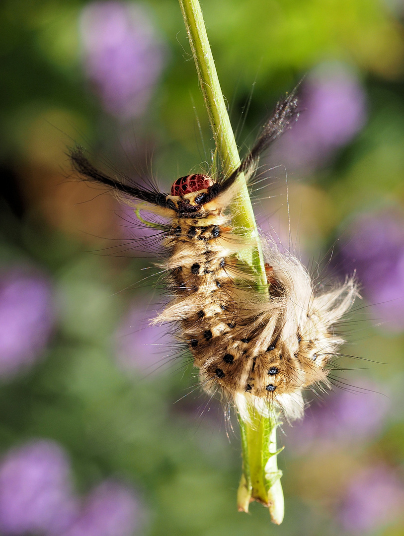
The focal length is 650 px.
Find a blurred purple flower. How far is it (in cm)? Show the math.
Position in the image: (323, 117)
Endpoints: (294, 167), (350, 70)
Size in the image = sqrt((350 - 294)**2 + (167 - 70)**2) = 112 px
Actual size ~ 2.5 cm
Distance from the camera = focal length * actual size / size in the image = 650 * 2.5 / 112 = 14.5 cm
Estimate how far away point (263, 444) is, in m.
0.06
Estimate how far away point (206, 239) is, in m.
0.06
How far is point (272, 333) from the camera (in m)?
0.06
